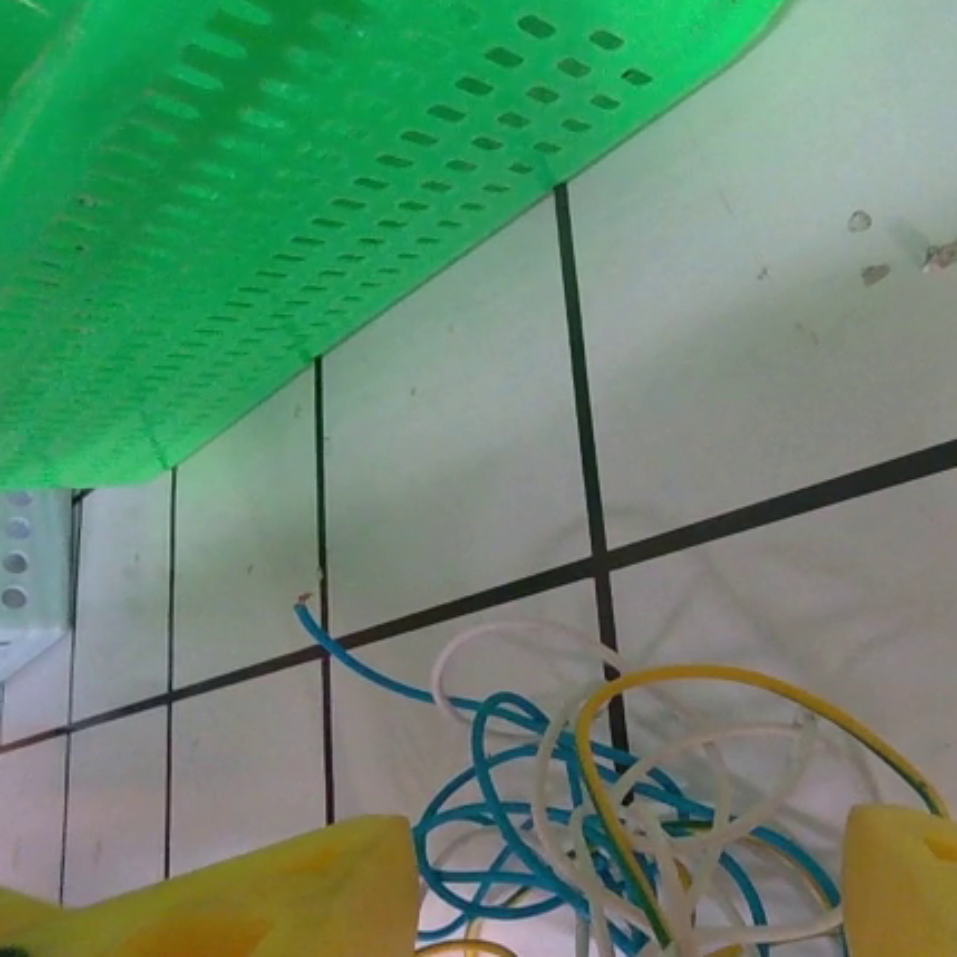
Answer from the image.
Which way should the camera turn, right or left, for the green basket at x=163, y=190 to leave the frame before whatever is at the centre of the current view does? right
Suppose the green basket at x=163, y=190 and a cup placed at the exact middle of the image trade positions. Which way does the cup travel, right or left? left
